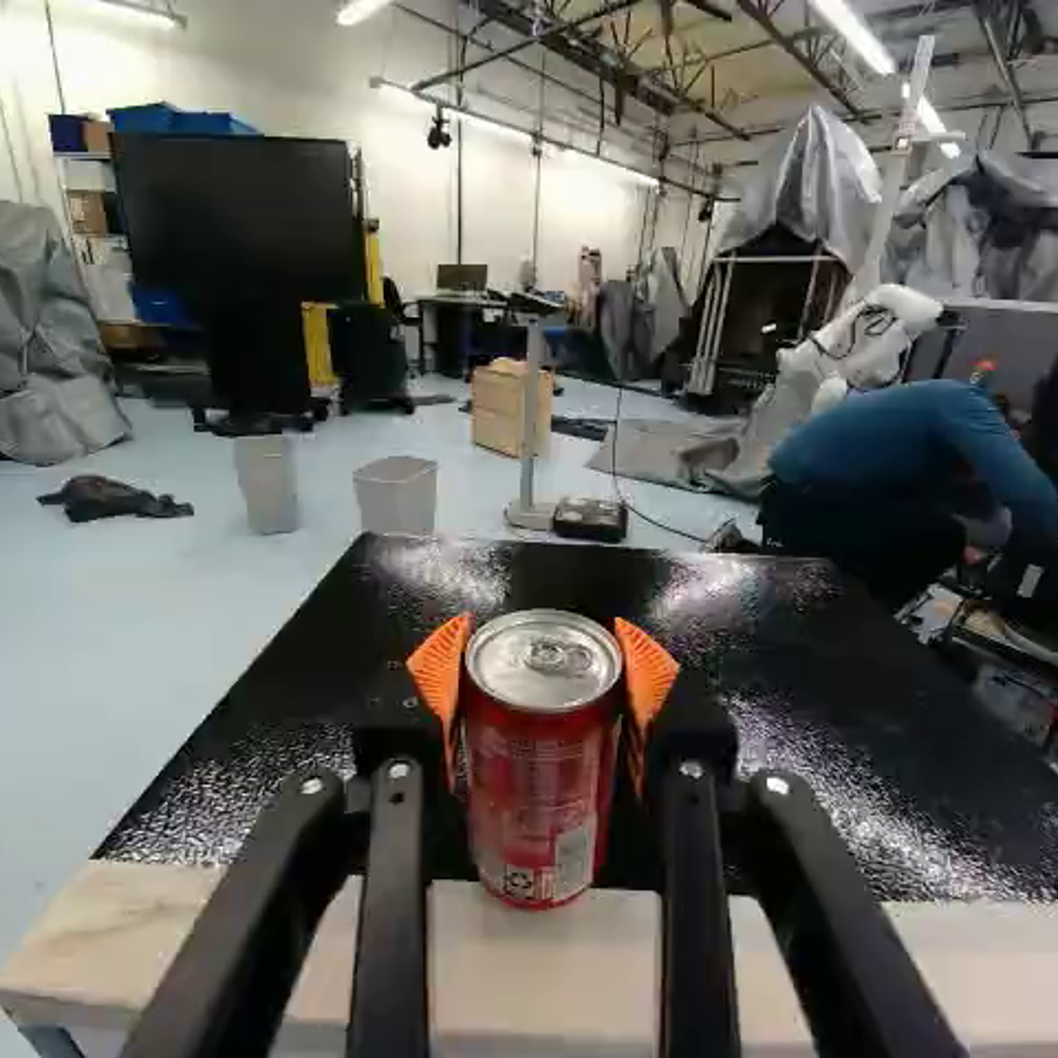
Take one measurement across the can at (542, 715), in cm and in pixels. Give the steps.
Actual size ≈ 11.7 cm
Endpoints: (535, 906), (546, 609)
Size in pixels = sqrt((546 - 535)^2 + (906 - 609)^2) = 297 px
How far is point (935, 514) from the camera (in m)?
1.48
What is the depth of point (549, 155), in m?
7.32
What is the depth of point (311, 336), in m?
4.64
